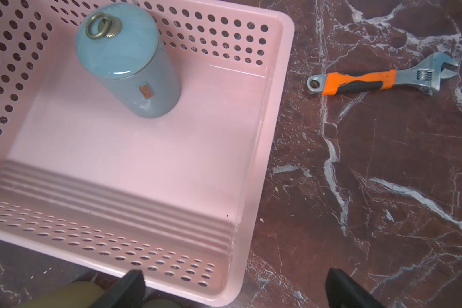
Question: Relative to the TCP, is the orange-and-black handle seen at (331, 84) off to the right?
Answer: Yes.

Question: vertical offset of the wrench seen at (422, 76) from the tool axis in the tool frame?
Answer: Up 7.6 cm.

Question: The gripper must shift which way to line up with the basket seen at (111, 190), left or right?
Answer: Left.

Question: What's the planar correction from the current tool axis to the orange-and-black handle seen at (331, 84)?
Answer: Right 12.6 cm, up 6.8 cm.

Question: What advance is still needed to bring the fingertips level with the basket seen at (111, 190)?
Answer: About 14.4 cm.

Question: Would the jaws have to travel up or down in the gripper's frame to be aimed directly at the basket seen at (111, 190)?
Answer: Down.

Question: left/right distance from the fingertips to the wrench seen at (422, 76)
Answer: Right 25.1 cm.

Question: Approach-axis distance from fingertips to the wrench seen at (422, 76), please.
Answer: About 22.2 cm.

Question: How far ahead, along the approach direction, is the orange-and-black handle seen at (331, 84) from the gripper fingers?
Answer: About 21.3 cm.

